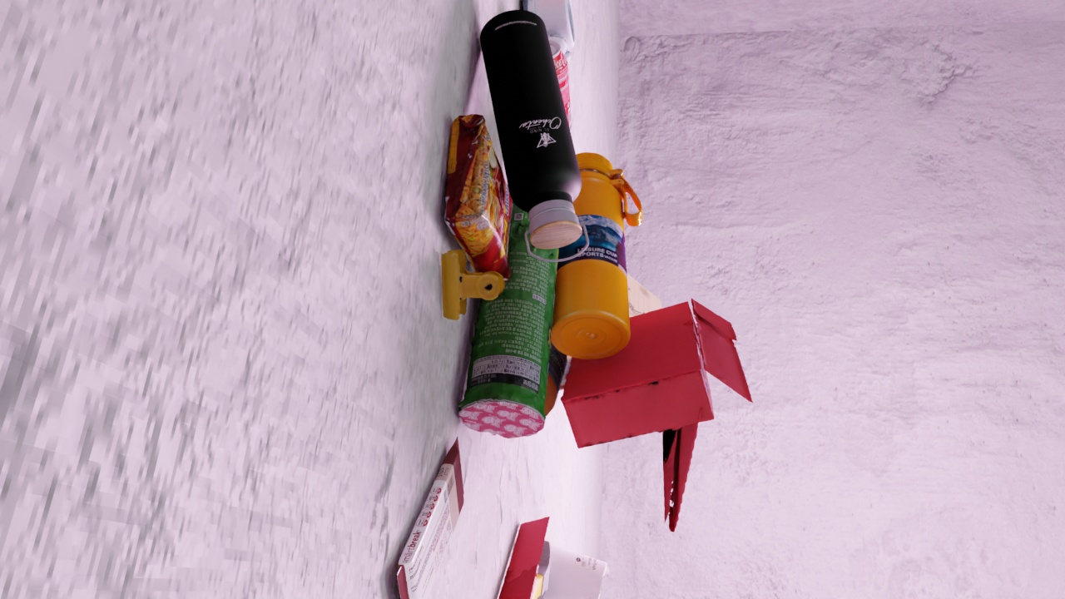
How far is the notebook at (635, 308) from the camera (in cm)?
117.8
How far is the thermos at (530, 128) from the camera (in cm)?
64.9
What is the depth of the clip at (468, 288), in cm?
58.3
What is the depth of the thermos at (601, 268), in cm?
78.6
